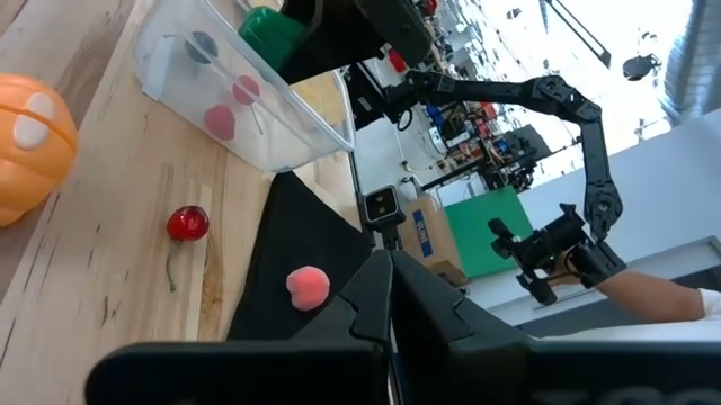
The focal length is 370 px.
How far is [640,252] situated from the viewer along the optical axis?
2.479 metres

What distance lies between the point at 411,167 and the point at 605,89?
183.1 cm

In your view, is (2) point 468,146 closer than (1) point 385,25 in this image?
No

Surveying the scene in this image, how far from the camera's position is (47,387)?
0.142m

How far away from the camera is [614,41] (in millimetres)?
3035

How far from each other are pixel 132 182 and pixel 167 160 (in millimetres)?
35

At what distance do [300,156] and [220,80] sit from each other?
3.51 inches

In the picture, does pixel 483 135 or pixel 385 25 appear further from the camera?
pixel 483 135

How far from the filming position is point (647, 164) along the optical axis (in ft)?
8.731

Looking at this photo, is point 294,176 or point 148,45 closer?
point 148,45

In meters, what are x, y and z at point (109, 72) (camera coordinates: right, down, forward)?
(-0.162, -0.085, 0.230)

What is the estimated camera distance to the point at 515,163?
121.13 inches

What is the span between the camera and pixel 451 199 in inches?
141.68

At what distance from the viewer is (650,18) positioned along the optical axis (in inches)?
106.69

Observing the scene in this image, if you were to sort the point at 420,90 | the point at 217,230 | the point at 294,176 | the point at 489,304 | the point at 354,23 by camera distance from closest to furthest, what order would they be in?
1. the point at 354,23
2. the point at 217,230
3. the point at 294,176
4. the point at 420,90
5. the point at 489,304

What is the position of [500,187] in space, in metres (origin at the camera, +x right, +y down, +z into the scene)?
(1.207, -0.161, 3.189)

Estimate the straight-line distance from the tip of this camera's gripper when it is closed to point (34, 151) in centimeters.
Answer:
15.1

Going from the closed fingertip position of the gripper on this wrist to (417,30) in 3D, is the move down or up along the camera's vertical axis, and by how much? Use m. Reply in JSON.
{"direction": "up", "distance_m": 0.121}

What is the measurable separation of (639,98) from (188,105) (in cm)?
361.7

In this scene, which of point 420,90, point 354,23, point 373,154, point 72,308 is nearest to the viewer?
point 72,308

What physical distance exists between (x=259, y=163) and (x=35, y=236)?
0.176 meters

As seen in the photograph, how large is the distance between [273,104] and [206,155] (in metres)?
0.070

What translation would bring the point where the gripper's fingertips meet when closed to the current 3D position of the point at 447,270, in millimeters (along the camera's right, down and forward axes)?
(673, 503, 2826)

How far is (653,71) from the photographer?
2.768 meters

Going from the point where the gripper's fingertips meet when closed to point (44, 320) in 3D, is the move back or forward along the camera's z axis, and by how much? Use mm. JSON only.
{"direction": "forward", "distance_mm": 40}

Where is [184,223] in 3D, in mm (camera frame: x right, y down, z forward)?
(-105, 10, 213)

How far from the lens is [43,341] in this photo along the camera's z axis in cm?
14.6
